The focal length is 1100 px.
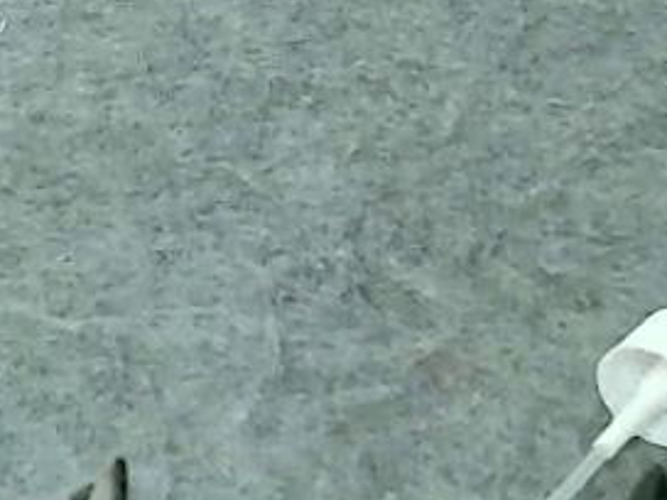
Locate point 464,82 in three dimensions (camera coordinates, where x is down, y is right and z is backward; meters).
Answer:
(-0.045, 0.035, -0.306)

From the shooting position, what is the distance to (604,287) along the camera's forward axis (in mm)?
257

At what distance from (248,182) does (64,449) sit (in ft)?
0.284

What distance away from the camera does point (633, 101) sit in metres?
0.303

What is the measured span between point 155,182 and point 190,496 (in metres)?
0.091

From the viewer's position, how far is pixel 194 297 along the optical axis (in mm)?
250

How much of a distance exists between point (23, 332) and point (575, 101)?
15.6 centimetres

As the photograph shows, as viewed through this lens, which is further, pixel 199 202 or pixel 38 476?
pixel 199 202

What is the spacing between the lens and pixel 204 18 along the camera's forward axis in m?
0.323

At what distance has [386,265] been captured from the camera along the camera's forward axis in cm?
25.8

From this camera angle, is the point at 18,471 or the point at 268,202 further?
the point at 268,202

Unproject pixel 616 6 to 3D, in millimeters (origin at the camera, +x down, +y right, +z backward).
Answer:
(-70, 81, -332)

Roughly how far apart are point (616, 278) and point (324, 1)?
12.6cm

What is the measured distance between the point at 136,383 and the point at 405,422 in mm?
58

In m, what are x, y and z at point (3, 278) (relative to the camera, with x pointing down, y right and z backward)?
(0.006, -0.076, -0.252)

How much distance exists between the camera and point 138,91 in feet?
0.982

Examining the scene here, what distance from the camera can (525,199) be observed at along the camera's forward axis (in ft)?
0.904

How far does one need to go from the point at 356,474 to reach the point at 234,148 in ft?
0.332

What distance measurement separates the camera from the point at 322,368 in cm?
23.8

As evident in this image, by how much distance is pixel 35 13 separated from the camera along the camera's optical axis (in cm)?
32.2

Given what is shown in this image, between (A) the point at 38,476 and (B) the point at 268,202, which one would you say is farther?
(B) the point at 268,202
